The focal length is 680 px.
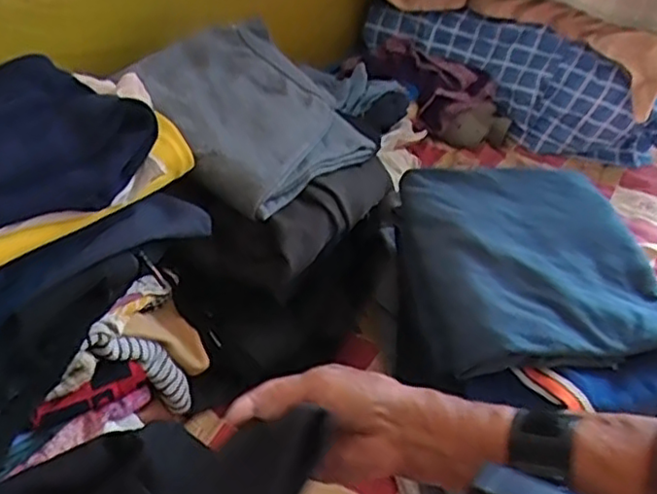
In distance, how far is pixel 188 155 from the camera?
2.070 ft

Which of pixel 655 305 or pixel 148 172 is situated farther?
pixel 655 305

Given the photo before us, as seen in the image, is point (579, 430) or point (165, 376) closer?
point (579, 430)

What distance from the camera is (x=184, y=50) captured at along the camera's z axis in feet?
2.586

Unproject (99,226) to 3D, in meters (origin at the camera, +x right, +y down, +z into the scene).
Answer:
(-0.187, -0.017, 0.553)

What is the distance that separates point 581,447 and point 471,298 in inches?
9.62

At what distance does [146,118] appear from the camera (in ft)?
1.827

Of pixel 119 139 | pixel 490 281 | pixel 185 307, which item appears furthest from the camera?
pixel 185 307

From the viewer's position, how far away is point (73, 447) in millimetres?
585

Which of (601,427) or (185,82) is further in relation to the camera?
(185,82)

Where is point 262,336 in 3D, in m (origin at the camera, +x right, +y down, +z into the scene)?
(-0.069, 0.095, 0.717)

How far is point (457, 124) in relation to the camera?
3.995 feet

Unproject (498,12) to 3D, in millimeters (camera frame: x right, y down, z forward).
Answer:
(290, -402, 1159)

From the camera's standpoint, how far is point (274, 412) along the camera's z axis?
435 mm

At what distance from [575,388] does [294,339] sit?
11.39 inches

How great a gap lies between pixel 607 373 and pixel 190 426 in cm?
40.2

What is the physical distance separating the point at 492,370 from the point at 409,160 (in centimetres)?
54.8

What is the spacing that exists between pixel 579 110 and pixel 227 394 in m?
0.791

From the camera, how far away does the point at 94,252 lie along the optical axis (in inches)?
21.14

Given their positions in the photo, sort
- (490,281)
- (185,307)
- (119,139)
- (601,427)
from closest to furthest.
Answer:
1. (601,427)
2. (119,139)
3. (490,281)
4. (185,307)

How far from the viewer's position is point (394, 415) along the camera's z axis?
420mm

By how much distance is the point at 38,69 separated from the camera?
583 mm

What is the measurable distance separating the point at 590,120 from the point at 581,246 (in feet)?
1.813
